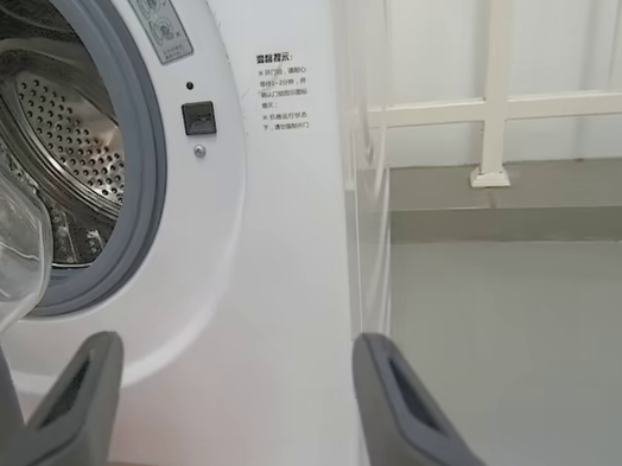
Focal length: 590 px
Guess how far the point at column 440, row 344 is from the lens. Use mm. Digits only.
873

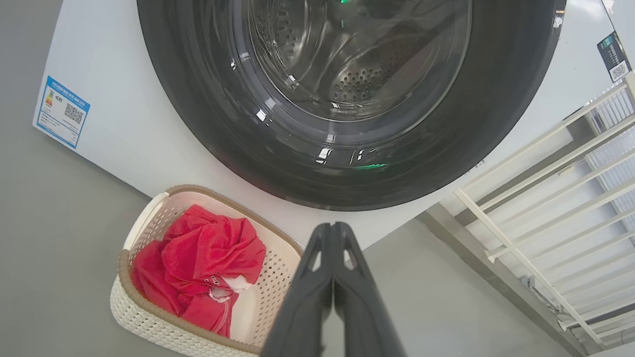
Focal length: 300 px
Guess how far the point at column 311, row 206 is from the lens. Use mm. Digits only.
483

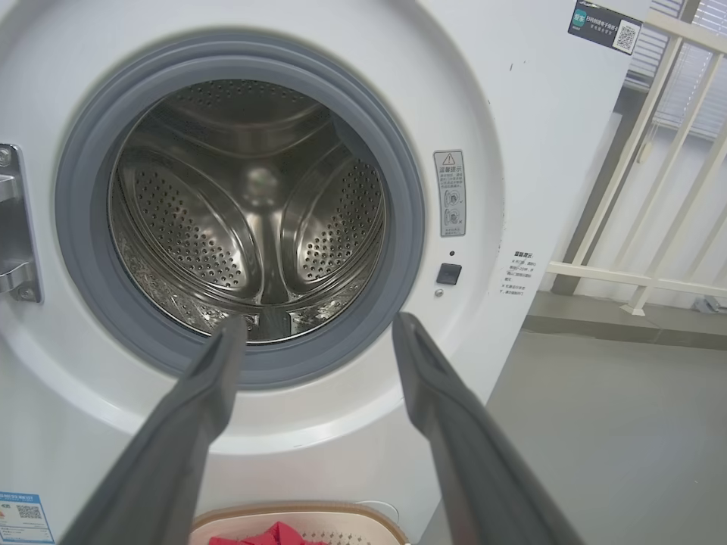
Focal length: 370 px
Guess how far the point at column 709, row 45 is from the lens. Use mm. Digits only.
1216

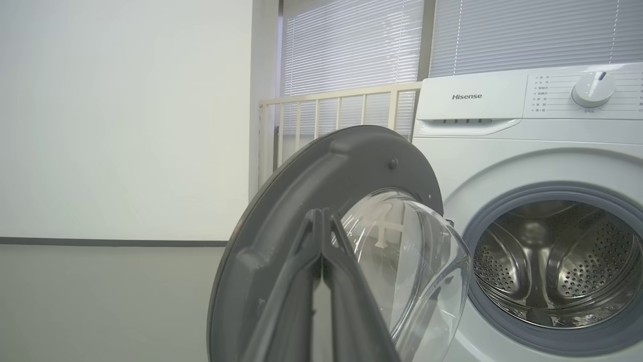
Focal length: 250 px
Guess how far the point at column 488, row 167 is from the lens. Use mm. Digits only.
464

